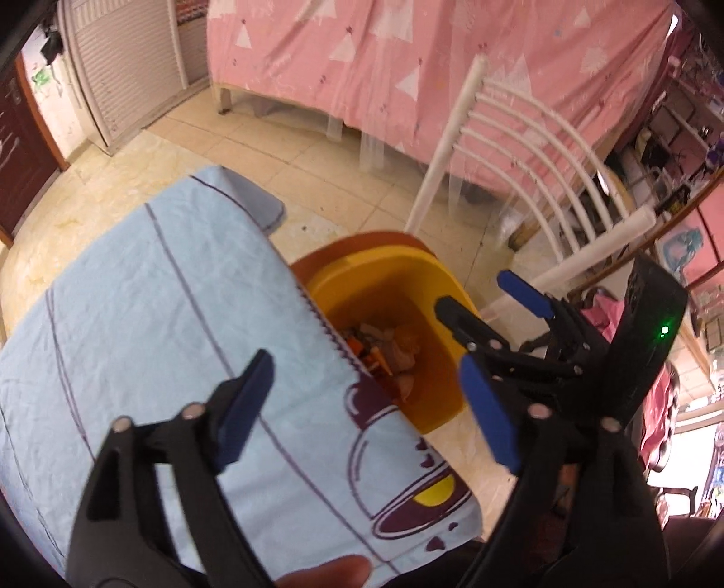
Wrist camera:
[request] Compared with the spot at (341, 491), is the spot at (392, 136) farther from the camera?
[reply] Yes.
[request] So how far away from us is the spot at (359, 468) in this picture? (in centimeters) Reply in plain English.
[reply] The spot at (359, 468) sits about 15.2 cm away.
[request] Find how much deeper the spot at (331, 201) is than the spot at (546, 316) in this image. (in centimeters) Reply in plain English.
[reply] I'd say 99.9 cm.
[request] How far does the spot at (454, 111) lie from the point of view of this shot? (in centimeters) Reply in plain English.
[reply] 39.1 cm from the camera.
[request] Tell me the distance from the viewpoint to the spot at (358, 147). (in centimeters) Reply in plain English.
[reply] Looks like 136.4 cm.
